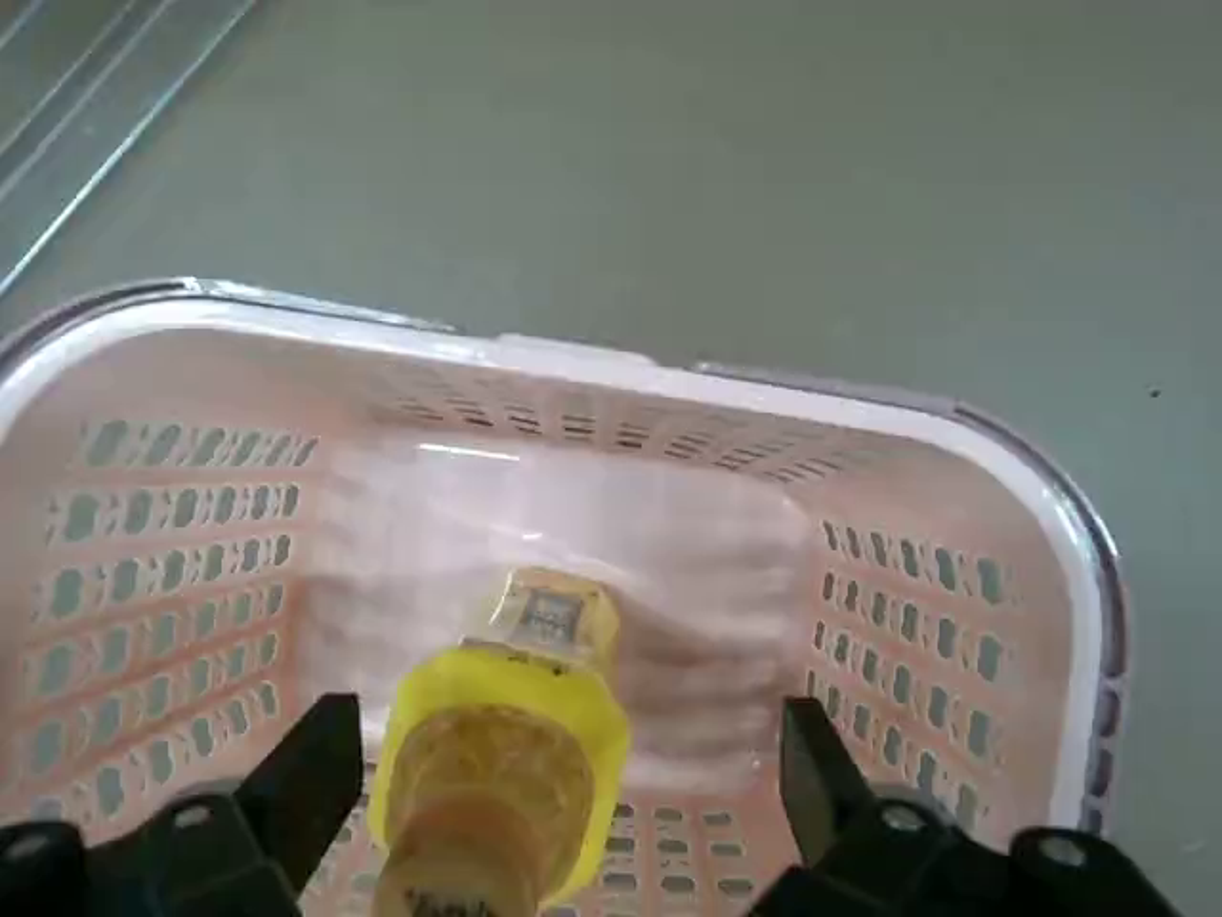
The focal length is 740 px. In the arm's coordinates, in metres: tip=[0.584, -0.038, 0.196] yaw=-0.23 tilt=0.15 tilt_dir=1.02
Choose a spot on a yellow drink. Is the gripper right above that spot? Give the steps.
Yellow drink: at (501, 767)
Where the gripper would land: (578, 665)
Gap right in the picture ≈ -0.016 m
Gap up in the picture ≈ -0.013 m
Picture right, in the arm's axes = (cos(yaw), sin(yaw)) = (cos(-0.23), sin(-0.23)) = (0.974, -0.228)
Picture up, in the arm's axes = (-sin(yaw), cos(yaw)) = (0.228, 0.974)
Move = gap right × picture right + gap up × picture up = -0.016 × (0.974, -0.228) + (-0.013) × (0.228, 0.974) = (-0.019, -0.009) m
Target = tip + move = (0.584, -0.038) + (-0.019, -0.009) = (0.565, -0.047) m
Length of the move = √((-0.019)² + (-0.009)²) = 0.021 m
Lined up (within 0.02 m)? 0.021 ≥ 0.02, so no
